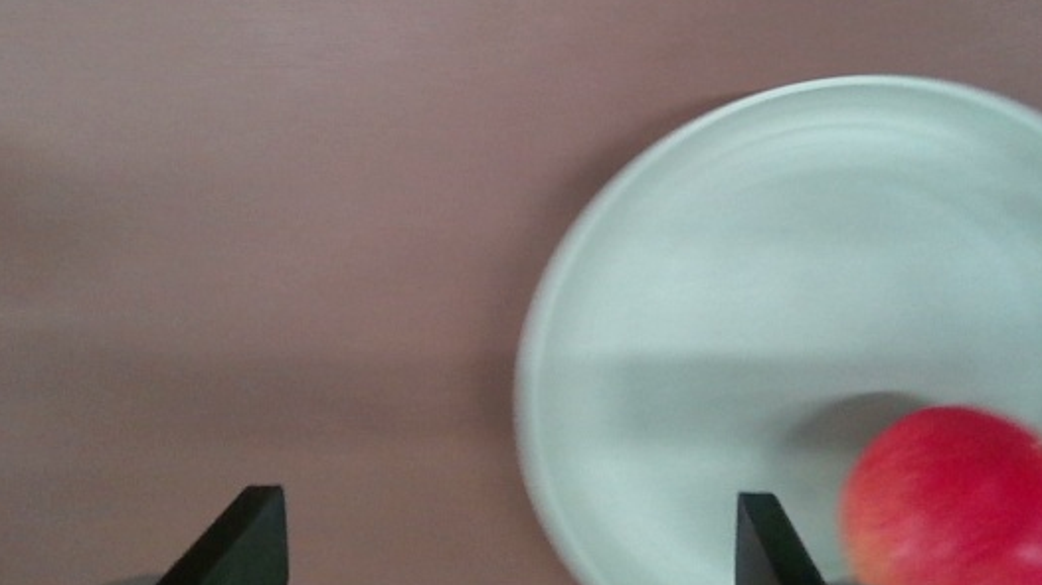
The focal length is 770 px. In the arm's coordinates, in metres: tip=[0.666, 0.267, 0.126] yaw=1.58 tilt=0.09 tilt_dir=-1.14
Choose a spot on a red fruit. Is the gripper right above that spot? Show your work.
Red fruit: pixel (979, 528)
Going straight down, the gripper lands at: (562, 340)
Error right in the image ~ 0.127 m
Error up in the image ~ -0.038 m
Image right, in the arm's axes = (cos(yaw), sin(yaw)) = (cos(1.58), sin(1.58)) = (-0.009, 1.000)
Image up, in the arm's axes = (-sin(yaw), cos(yaw)) = (-1.000, -0.009)
Move = error right * image right + error up * image up = 0.127 * (-0.009, 1.000) + (-0.038) * (-1.000, -0.009) = (0.037, 0.127) m
Goal = tip + move = (0.666, 0.267) + (0.037, 0.127) = (0.703, 0.394) m
Length of the move = sqrt(0.037**2 + 0.127**2) = 0.132 m
Lined up (within 0.02 m)? 0.132 >= 0.02, so no
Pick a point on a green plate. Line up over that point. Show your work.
Green plate: pixel (762, 265)
Going straight down, the gripper lands at: (562, 340)
Error right in the image ~ 0.071 m
Error up in the image ~ 0.028 m
Image right, in the arm's axes = (cos(yaw), sin(yaw)) = (cos(1.58), sin(1.58)) = (-0.009, 1.000)
Image up, in the arm's axes = (-sin(yaw), cos(yaw)) = (-1.000, -0.009)
Move = error right * image right + error up * image up = 0.071 * (-0.009, 1.000) + 0.028 * (-1.000, -0.009) = (-0.029, 0.071) m
Goal = tip + move = (0.666, 0.267) + (-0.029, 0.071) = (0.637, 0.338) m
Length of the move = sqrt((-0.029)**2 + 0.071**2) = 0.077 m
Already lined up (within 0.02 m)? 0.077 >= 0.02, so no
